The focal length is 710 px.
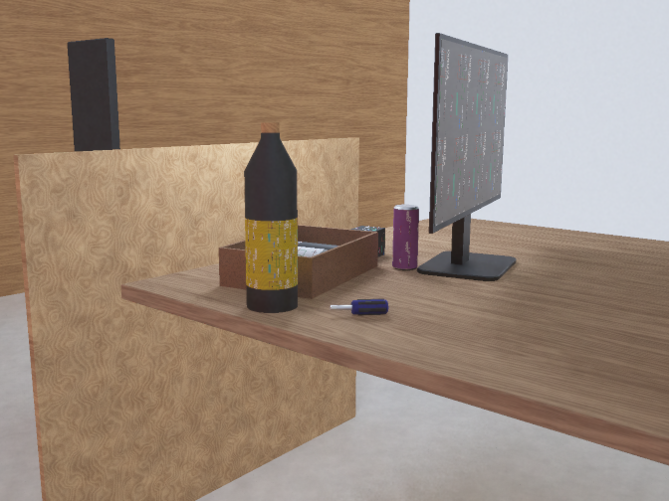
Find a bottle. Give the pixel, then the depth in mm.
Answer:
(271,226), 1149 mm

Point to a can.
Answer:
(405,237)

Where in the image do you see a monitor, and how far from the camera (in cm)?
[466, 152], 141.0 cm

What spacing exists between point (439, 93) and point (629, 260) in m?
0.680

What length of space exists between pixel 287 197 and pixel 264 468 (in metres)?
1.363

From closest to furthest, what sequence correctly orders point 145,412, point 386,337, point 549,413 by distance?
point 549,413, point 386,337, point 145,412

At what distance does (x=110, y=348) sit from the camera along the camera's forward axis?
1.775m

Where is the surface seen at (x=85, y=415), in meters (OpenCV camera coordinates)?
(-0.616, 0.407, 1.745)

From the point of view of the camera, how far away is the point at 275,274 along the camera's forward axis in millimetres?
1166

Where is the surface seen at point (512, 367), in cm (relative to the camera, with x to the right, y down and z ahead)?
(23.5, 15.5, 94.3)

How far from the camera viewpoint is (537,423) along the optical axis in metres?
0.837

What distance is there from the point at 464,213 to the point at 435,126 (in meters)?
0.276

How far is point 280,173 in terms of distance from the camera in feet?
3.727

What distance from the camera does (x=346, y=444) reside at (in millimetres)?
2421

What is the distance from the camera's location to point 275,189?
3.735ft

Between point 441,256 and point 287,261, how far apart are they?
51.6cm

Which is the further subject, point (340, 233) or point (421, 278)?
point (340, 233)

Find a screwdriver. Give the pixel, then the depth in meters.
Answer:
(365, 307), 1.159 meters

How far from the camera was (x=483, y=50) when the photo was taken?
4.789 feet

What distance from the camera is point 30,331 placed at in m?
1.614

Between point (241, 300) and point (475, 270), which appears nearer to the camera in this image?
point (241, 300)
